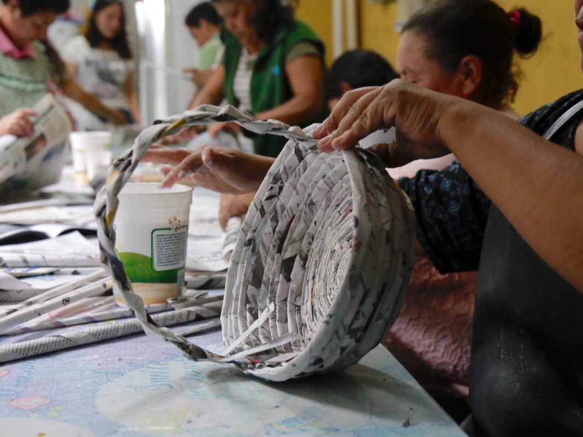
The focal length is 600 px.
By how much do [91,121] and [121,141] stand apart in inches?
9.4

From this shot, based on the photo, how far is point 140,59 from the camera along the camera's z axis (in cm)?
404

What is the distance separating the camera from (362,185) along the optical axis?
1.68ft

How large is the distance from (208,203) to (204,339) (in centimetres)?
97

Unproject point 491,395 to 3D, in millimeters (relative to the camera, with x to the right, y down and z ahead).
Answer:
(240, 213, 724)

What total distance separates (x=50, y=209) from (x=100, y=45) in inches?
104

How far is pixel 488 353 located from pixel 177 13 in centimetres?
391

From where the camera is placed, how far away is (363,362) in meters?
0.65

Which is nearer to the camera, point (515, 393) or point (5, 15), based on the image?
point (515, 393)

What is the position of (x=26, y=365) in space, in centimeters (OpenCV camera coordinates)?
(-28, 15, 63)

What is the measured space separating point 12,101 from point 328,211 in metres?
1.84

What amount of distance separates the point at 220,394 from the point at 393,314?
0.18 m

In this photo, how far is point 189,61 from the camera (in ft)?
13.7

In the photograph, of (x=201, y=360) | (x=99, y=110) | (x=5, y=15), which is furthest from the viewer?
(x=99, y=110)

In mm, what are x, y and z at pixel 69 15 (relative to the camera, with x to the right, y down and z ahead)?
(-1352, -1237, 3655)

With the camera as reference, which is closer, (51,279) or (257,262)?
(257,262)

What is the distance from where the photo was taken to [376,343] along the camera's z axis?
0.57 meters

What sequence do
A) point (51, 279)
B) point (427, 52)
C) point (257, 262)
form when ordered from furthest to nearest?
1. point (427, 52)
2. point (51, 279)
3. point (257, 262)

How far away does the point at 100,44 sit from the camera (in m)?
3.82

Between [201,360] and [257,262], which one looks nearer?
[201,360]

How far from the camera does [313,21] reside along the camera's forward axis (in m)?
4.43

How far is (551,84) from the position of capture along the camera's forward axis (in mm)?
2016

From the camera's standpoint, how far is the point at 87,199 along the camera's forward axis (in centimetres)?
166
